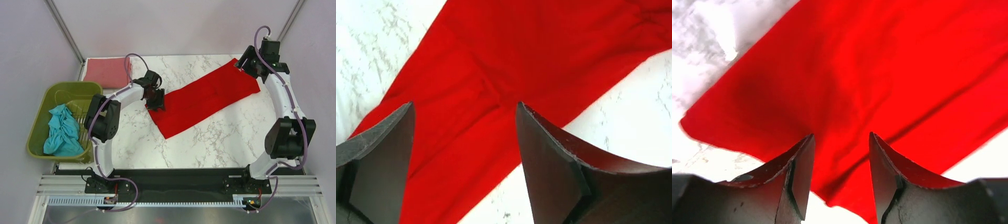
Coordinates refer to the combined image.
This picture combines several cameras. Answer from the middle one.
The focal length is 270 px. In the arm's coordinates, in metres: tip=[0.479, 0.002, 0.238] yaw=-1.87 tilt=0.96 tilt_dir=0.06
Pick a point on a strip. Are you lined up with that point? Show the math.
Strip: at (546, 23)
Going straight down, the gripper lands at: (542, 89)
Offset right in the picture ≈ 0.006 m
Offset up in the picture ≈ 0.082 m
Picture right, in the arm's axes = (cos(yaw), sin(yaw)) = (cos(-1.87), sin(-1.87)) = (-0.295, -0.956)
Picture up, in the arm's axes = (-sin(yaw), cos(yaw)) = (0.956, -0.295)
Move = offset right · picture right + offset up · picture up = 0.006 · (-0.295, -0.956) + 0.082 · (0.956, -0.295) = (0.077, -0.030) m
Goal = tip + move = (0.479, 0.002) + (0.077, -0.030) = (0.556, -0.028) m
Length of the move = √(0.077² + (-0.030)²) = 0.083 m
Lined up (within 0.02 m)? 0.083 ≥ 0.02, so no
